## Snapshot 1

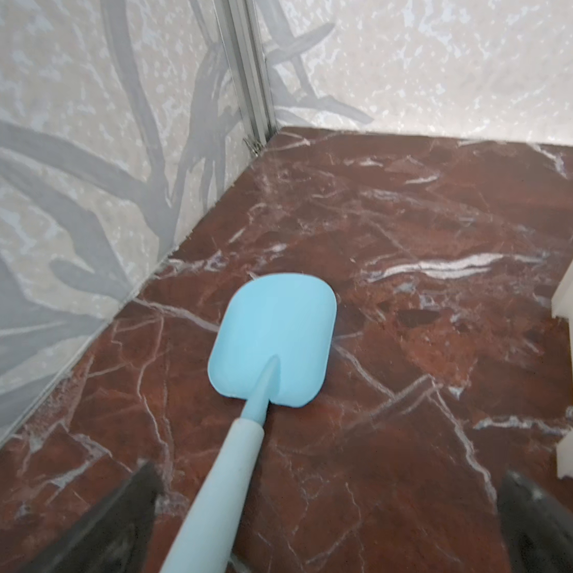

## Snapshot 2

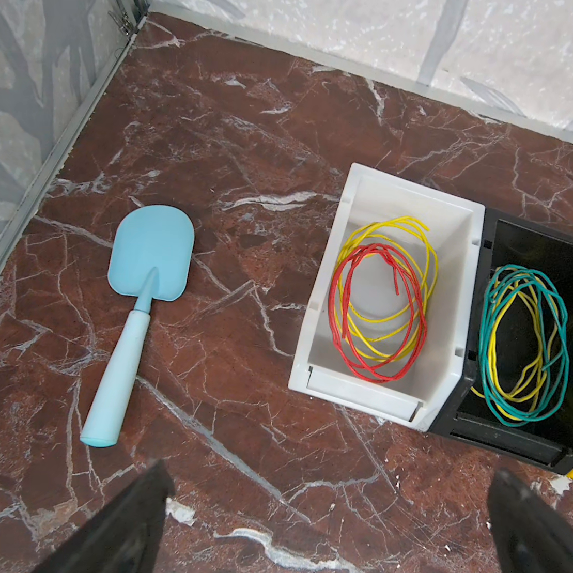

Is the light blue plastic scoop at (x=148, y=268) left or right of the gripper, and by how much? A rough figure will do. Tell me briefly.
Around 16 cm left.
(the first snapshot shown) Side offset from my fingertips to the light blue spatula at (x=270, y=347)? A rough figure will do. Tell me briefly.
Looks like 3 cm left.
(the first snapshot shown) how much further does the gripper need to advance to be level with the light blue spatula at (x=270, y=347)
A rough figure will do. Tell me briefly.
Approximately 11 cm.
